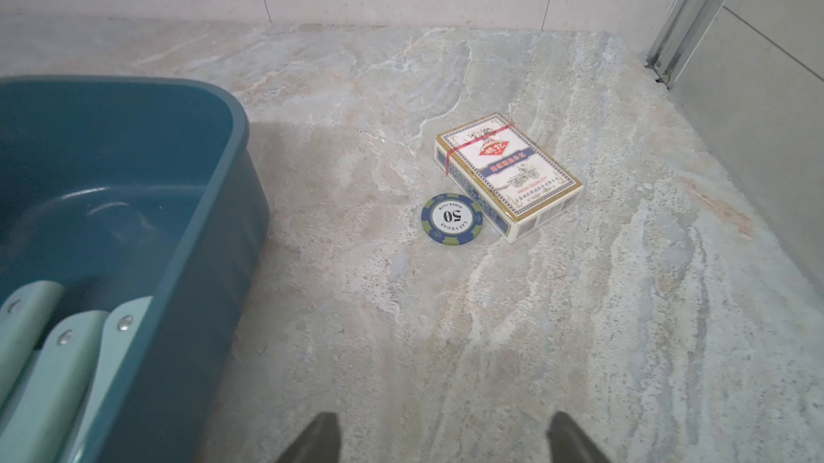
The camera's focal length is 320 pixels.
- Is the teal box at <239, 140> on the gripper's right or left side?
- Left, as far as I can tell.
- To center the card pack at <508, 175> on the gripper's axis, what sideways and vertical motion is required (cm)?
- Shift 4.2 centimeters to the right and 3.0 centimeters up.
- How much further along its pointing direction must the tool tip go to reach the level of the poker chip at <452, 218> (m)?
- Approx. 0.129 meters.
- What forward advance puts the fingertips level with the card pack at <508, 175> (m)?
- That'd be 0.143 meters.
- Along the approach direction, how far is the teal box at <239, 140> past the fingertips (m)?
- The teal box at <239, 140>: 0.088 meters.
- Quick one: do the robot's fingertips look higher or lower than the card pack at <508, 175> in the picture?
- The robot's fingertips are lower in the picture.
